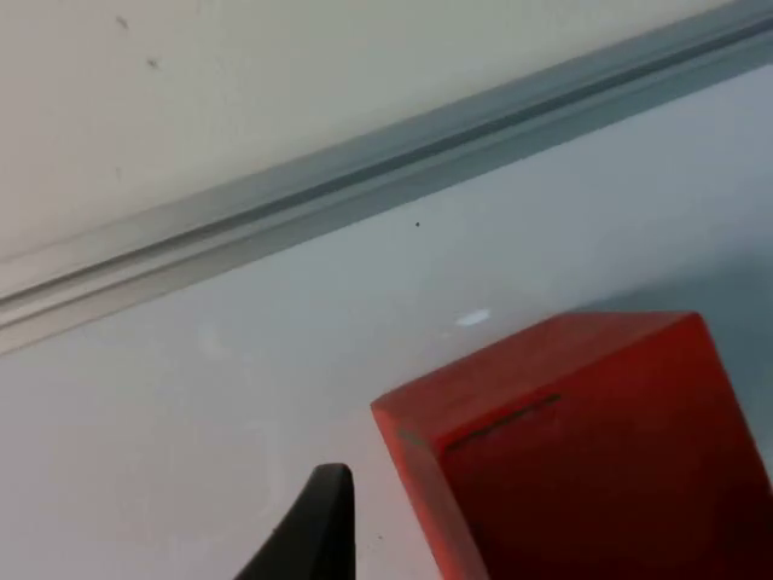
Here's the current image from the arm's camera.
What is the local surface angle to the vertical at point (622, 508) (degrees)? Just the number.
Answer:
87
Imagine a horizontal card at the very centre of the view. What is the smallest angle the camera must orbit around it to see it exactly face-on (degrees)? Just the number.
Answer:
12
